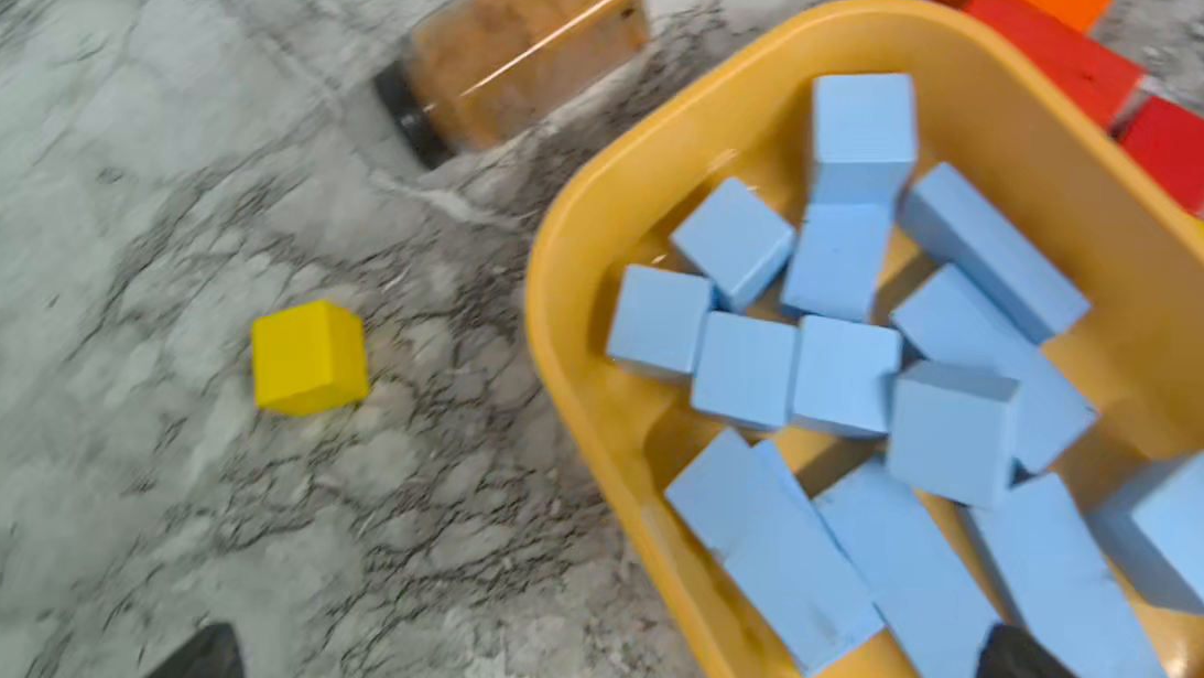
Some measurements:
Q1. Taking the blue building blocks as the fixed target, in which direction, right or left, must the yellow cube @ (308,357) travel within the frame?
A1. right

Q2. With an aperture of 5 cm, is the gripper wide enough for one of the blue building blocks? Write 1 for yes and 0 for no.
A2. 1

